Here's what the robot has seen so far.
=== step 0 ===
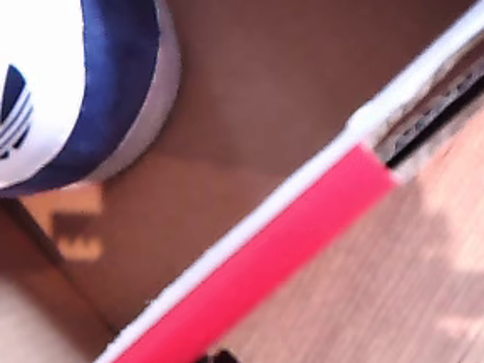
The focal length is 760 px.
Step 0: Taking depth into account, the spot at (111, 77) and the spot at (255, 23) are 6.2 centimeters apart.
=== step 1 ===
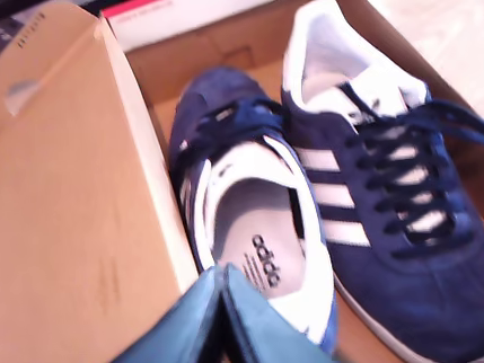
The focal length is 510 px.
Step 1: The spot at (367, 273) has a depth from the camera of 31.7 centimeters.
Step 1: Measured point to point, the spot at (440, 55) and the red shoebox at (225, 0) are 20.7 centimeters apart.
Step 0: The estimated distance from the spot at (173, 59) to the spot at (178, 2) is 2.4 centimeters.
